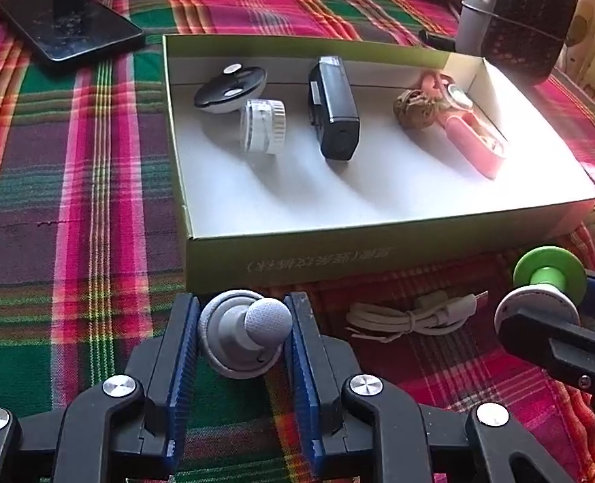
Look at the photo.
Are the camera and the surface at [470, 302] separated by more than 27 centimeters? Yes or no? No
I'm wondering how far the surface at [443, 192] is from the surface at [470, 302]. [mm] Best guess: 82 millimeters.
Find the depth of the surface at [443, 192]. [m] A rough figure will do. It's about 0.22 meters away.
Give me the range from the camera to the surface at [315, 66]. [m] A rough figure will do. That's 0.23 meters.
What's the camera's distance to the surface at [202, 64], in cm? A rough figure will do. I'd say 23 centimeters.
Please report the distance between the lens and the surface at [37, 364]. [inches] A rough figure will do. I'd estimate 5 inches.
